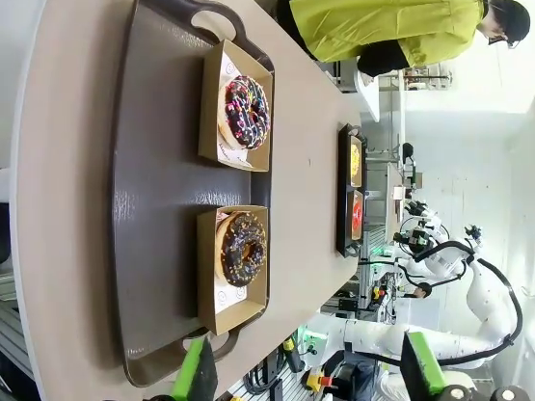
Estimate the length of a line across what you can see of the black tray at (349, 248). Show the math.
Actual size: about 38.2 cm
Edge pixels: (349, 256), (353, 126)
Size in pixels = sqrt((353 - 349)^2 + (256 - 126)^2) = 130 px
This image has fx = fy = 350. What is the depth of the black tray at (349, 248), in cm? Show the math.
Distance from the camera = focal length * actual size / size in pixels = 350 * 38.2 / 130 = 102.8 cm
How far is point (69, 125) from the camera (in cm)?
22.4
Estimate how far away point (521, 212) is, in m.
3.985
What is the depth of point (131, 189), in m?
0.292
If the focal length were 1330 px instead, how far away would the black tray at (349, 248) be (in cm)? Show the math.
Distance from the camera = focal length * actual size / size in pixels = 1330 * 38.2 / 130 = 390.8 cm
